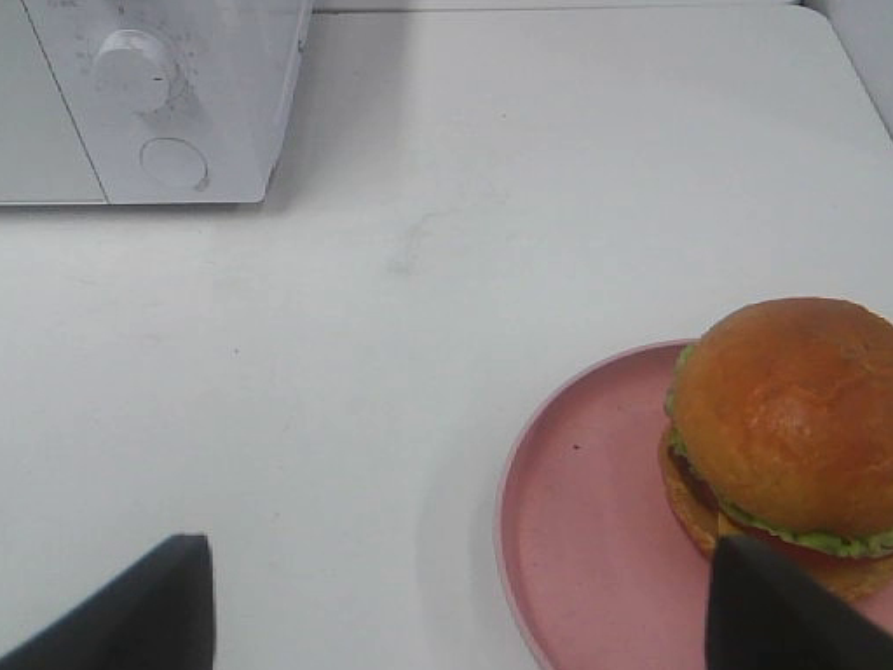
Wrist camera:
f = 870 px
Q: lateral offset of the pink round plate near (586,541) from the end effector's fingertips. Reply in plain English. Taken left-right from the claw, the pink round plate near (586,541) is located 5.7 centimetres right.
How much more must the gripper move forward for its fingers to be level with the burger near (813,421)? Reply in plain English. For the fingertips to be even with the burger near (813,421), the arm must advance 16.0 centimetres.
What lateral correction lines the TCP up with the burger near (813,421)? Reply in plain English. The left/right displacement of the burger near (813,421) relative to the tool tip is 11.9 centimetres right.
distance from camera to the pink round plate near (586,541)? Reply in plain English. The range from the camera to the pink round plate near (586,541) is 37.1 centimetres.
